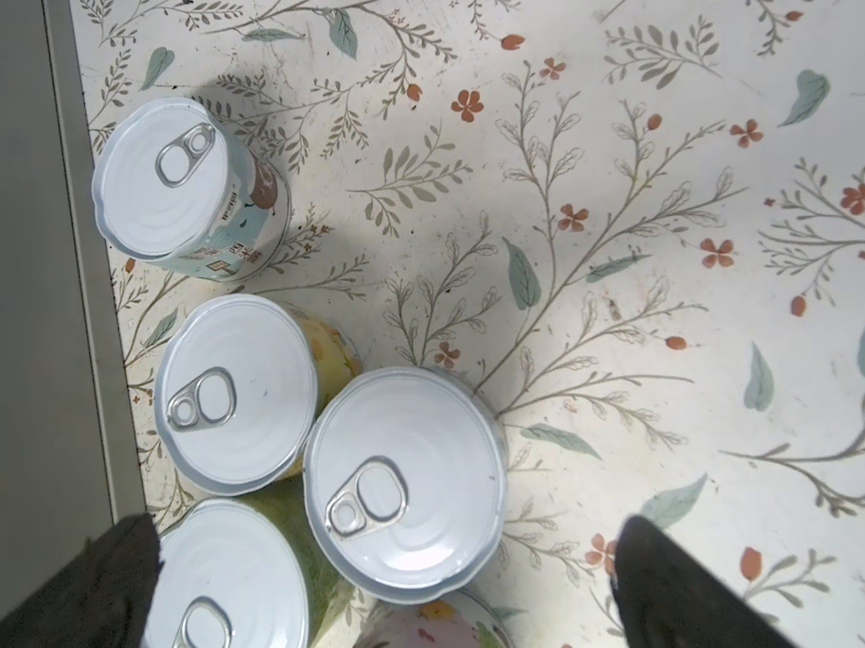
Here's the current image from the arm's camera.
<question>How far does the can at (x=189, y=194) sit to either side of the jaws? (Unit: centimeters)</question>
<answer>Left 8.7 centimeters</answer>
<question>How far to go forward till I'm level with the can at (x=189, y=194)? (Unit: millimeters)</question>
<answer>~147 millimeters</answer>
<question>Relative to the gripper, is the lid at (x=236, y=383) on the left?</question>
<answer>Yep</answer>
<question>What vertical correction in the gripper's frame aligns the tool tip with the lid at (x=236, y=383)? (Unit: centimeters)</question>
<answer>Down 3.7 centimeters</answer>
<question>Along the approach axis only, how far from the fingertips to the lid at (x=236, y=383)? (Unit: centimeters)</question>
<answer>~9.4 centimeters</answer>
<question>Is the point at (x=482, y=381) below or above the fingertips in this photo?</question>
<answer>Above</answer>
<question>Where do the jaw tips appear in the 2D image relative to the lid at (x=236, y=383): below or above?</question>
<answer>Below</answer>
